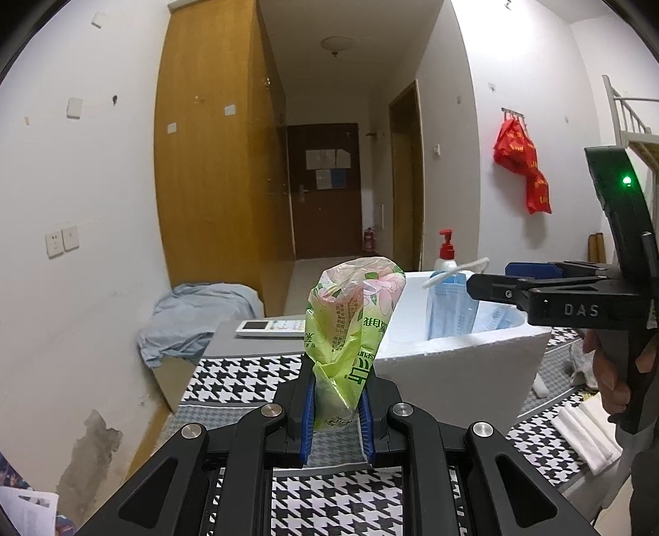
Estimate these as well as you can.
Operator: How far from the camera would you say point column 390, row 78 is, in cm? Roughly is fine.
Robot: Approx. 234cm.
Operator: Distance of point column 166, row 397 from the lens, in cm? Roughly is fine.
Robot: Approx. 104cm.
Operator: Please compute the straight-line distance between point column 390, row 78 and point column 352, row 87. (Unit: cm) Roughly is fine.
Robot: Approx. 104cm.
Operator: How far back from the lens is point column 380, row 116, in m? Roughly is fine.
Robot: Approx. 2.92m.
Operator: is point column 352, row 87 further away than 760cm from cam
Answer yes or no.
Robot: No.
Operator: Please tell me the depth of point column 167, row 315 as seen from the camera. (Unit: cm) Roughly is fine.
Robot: Approx. 114cm.
